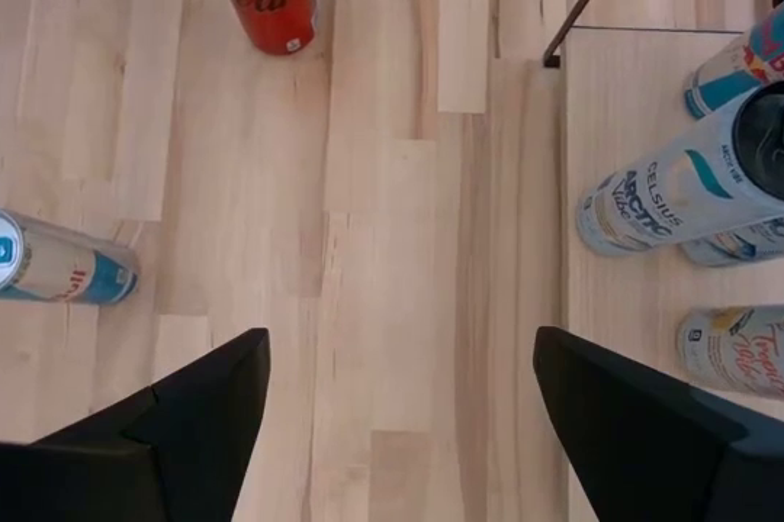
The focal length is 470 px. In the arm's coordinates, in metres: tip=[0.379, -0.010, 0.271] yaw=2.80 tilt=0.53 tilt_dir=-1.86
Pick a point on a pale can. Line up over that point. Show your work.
Pale can: pixel (752, 348)
Where the gripper would land: (387, 343)
Error right in the picture ≈ 0.208 m
Error up in the picture ≈ -0.003 m
Picture right, in the arm's axes = (cos(yaw), sin(yaw)) = (cos(2.80), sin(2.80)) = (-0.942, 0.335)
Picture up, in the arm's axes = (-sin(yaw), cos(yaw)) = (-0.335, -0.942)
Move = error right * picture right + error up * picture up = 0.208 * (-0.942, 0.335) + (-0.003) * (-0.335, -0.942) = (-0.195, 0.073) m
Target = tip + move = (0.379, -0.010) + (-0.195, 0.073) = (0.184, 0.063) m
Length of the move = sqrt((-0.195)^2 + 0.073^2) = 0.208 m
Lined up already (within 0.02 m)? 0.208 >= 0.02, so no
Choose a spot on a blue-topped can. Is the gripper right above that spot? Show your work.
Blue-topped can: pixel (781, 51)
Where the gripper would land: (387, 343)
Error right in the picture ≈ 0.228 m
Error up in the picture ≈ 0.168 m
Picture right, in the arm's axes = (cos(yaw), sin(yaw)) = (cos(2.80), sin(2.80)) = (-0.942, 0.335)
Picture up, in the arm's axes = (-sin(yaw), cos(yaw)) = (-0.335, -0.942)
Move = error right * picture right + error up * picture up = 0.228 * (-0.942, 0.335) + 0.168 * (-0.335, -0.942) = (-0.271, -0.082) m
Target = tip + move = (0.379, -0.010) + (-0.271, -0.082) = (0.108, -0.092) m
Length of the move = sqrt((-0.271)^2 + (-0.082)^2) = 0.283 m
Lined up (within 0.02 m)? 0.283 >= 0.02, so no
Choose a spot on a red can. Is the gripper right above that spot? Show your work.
Red can: pixel (272, 22)
Where the gripper would land: (387, 343)
Error right in the picture ≈ -0.090 m
Error up in the picture ≈ 0.247 m
Picture right, in the arm's axes = (cos(yaw), sin(yaw)) = (cos(2.80), sin(2.80)) = (-0.942, 0.335)
Picture up, in the arm's axes = (-sin(yaw), cos(yaw)) = (-0.335, -0.942)
Move = error right * picture right + error up * picture up = -0.090 * (-0.942, 0.335) + 0.247 * (-0.335, -0.942) = (0.002, -0.263) m
Target = tip + move = (0.379, -0.010) + (0.002, -0.263) = (0.381, -0.273) m
Length of the move = sqrt(0.002^2 + (-0.263)^2) = 0.263 m
Lined up (within 0.02 m)? 0.263 >= 0.02, so no
